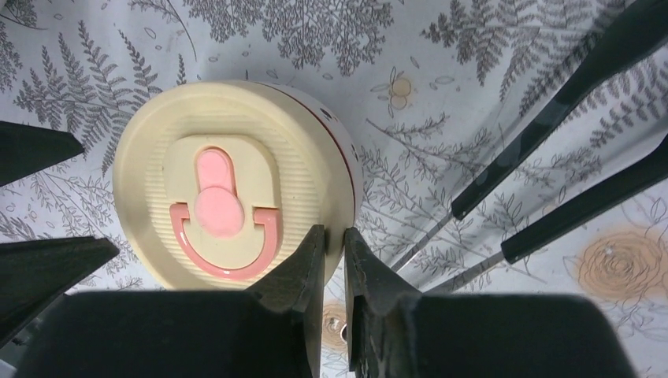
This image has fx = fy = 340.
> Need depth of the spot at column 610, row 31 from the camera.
Approx. 0.138 m
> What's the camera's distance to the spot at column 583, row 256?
Approx. 0.185 m
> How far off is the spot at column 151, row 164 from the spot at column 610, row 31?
Approx. 0.208 m
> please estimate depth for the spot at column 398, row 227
Approx. 0.205 m
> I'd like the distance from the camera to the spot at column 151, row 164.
Approx. 0.160 m
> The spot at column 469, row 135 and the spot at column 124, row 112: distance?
Approx. 0.217 m
